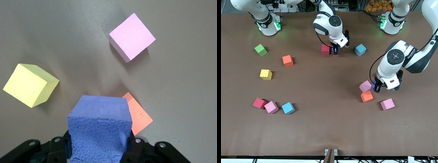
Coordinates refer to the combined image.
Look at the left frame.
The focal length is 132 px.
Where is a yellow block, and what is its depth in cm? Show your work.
Pixel: (30, 85)
Opposite edges: (12, 73), (49, 96)
Size in pixels = sqrt((49 - 12)^2 + (96 - 73)^2) = 44 px
Physical size: about 8.5 cm
Distance from the camera = focal length * physical size / size in pixels = 132 * 8.5 / 44 = 25.5 cm
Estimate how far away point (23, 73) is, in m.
0.241
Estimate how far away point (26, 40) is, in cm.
29.4
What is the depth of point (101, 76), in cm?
30.2
